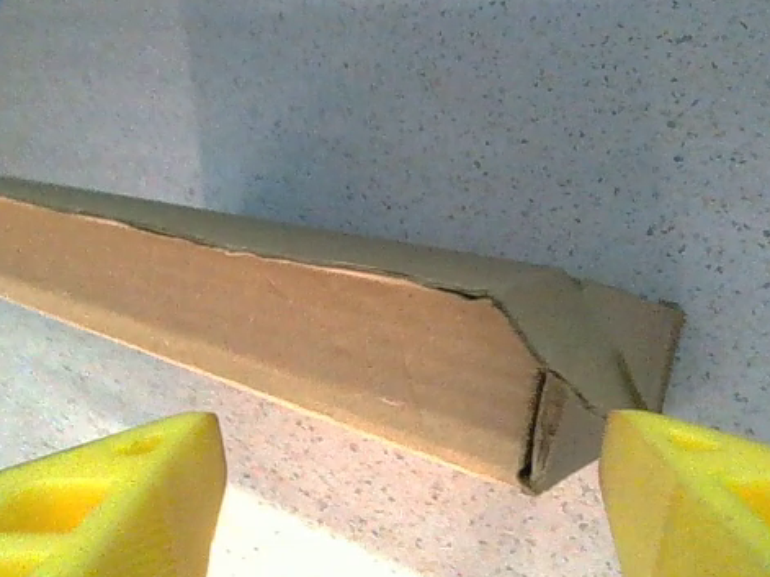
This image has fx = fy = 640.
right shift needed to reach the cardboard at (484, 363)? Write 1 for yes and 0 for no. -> 1
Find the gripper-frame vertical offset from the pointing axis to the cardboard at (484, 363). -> down: 1.2 inches
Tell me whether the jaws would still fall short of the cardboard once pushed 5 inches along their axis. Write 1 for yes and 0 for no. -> 0
